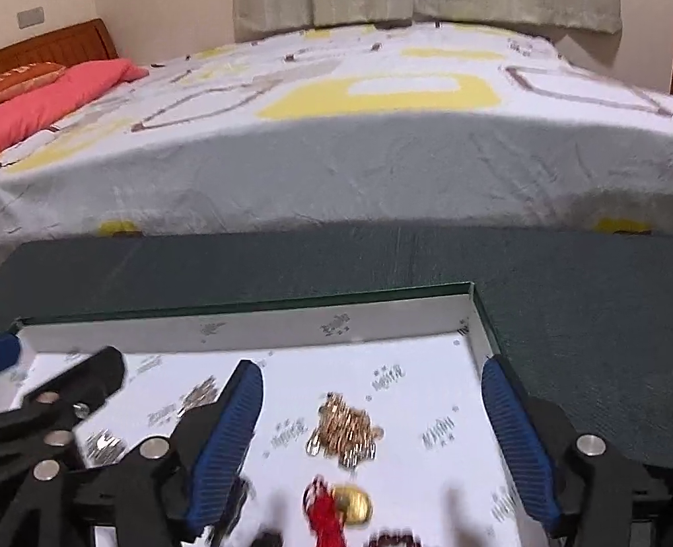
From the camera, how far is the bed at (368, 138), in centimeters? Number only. 35
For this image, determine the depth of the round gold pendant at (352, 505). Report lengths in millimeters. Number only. 148
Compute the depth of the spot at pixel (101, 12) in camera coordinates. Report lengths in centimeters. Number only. 159
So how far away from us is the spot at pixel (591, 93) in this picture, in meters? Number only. 0.40
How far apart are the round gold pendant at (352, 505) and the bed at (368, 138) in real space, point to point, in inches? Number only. 12
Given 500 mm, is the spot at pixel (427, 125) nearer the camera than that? Yes.
